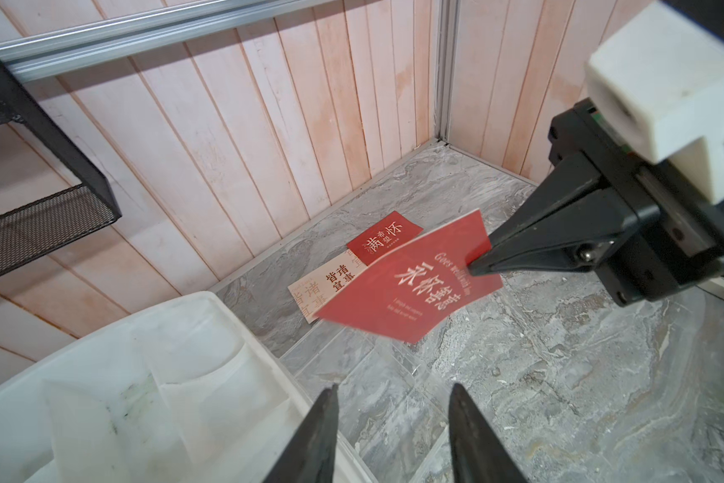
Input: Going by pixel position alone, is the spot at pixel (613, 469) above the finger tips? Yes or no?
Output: No.
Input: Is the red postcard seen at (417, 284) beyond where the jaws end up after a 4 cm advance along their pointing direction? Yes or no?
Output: yes
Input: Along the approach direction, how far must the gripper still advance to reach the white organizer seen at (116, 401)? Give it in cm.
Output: The forward offset of the white organizer seen at (116, 401) from the gripper's fingertips along the approach axis is 8 cm.
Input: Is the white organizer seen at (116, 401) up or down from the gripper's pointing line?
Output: In gripper coordinates, pointing straight at the white organizer seen at (116, 401) requires the gripper to move down.
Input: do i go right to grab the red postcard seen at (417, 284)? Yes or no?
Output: yes
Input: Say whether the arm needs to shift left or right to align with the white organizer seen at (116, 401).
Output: To bring the tool in line with the white organizer seen at (116, 401), nudge it left.
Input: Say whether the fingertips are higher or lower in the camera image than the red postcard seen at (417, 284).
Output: The fingertips are lower in the camera image.
